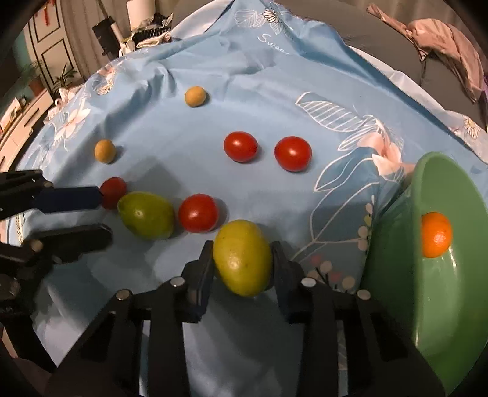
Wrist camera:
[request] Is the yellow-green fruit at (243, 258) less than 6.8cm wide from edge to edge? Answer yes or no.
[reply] Yes.
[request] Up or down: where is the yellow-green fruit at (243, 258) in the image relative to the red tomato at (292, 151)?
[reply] down
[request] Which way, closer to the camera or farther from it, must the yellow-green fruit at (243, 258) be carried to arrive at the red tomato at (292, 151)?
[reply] farther
